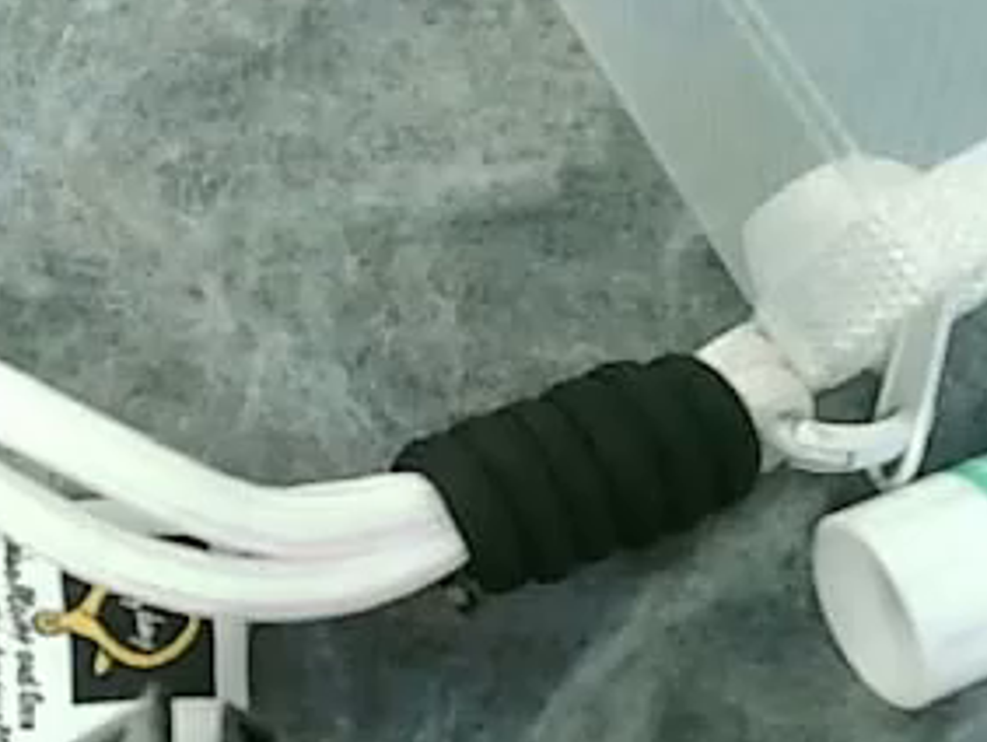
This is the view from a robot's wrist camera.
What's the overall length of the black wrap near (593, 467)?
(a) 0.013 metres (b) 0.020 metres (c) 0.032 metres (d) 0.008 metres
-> c
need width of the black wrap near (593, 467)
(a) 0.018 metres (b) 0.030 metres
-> a
